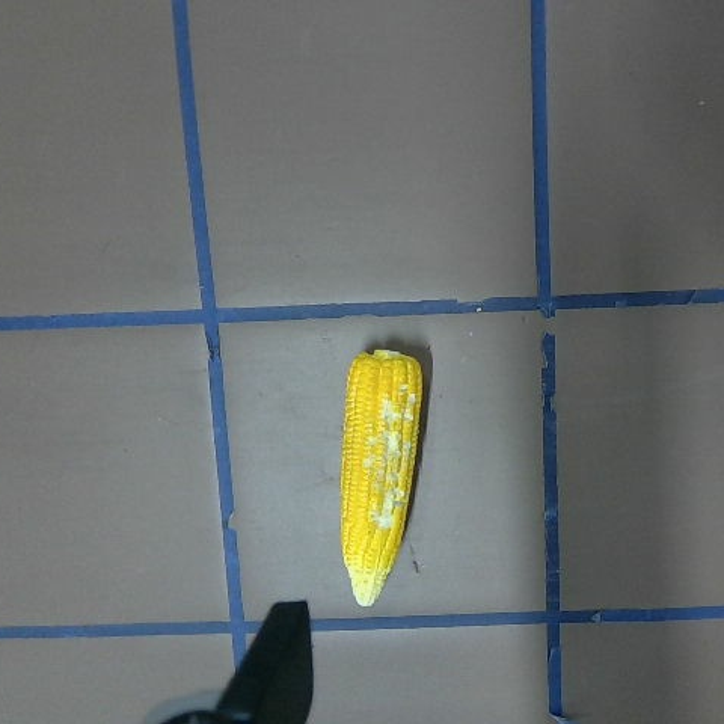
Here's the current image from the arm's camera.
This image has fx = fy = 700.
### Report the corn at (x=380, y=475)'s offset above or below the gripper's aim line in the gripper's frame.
Down: 53 mm.

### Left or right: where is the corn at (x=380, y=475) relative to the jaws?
Left.

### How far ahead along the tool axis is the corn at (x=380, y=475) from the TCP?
308 mm.

